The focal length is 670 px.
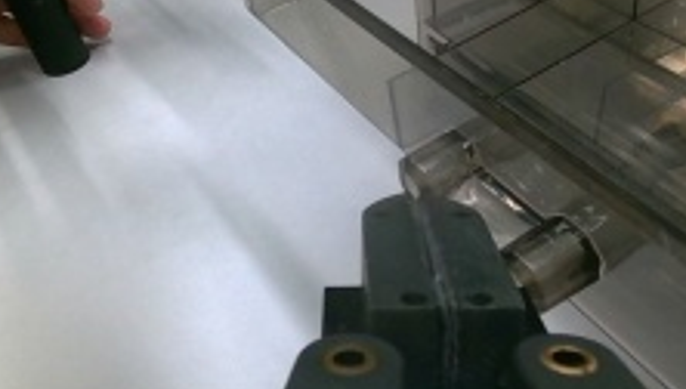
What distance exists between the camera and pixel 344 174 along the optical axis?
9.42 inches

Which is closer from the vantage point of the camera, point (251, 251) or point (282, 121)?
point (251, 251)

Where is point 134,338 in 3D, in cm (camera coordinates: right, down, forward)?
(-6.3, 4.3, 20.3)

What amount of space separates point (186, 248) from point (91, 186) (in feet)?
0.191

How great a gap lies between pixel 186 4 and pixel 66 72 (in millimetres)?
72

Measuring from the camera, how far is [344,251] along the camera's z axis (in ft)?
0.700

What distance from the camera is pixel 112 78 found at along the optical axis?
312mm

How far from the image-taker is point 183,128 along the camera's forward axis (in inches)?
10.83

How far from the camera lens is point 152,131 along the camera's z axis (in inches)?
10.93

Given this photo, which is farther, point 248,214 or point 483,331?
point 248,214

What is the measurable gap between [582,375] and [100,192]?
0.731 ft

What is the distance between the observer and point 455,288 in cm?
7.8

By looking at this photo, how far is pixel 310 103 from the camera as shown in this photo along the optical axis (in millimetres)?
272

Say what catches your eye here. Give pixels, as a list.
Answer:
- drawer handle [499,217]

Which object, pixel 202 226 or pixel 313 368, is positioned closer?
pixel 313 368

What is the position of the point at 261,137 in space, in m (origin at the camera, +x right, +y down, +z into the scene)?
(-0.032, -0.022, 0.262)

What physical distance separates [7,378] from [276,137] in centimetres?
12.3

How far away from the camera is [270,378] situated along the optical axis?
18.5 cm
